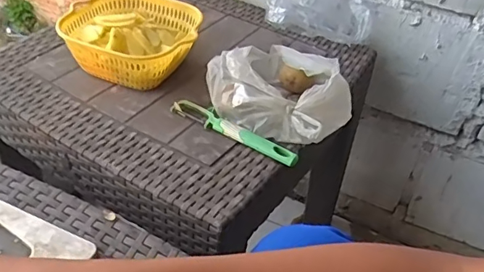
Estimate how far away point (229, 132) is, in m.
0.577
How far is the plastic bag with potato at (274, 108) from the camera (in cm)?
60.4
